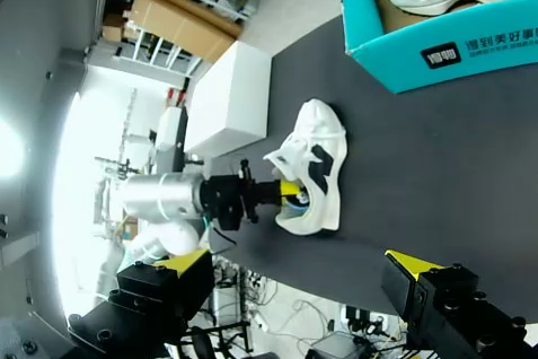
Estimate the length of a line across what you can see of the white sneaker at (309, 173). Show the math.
True size ≈ 25.7 cm
Opposite edges: (299, 112), (319, 231)
Size in pixels = √((319 − 299)² + (231 − 112)²) = 121 px
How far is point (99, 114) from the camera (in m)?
3.326
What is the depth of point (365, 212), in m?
0.433
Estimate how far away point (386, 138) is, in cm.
42.3
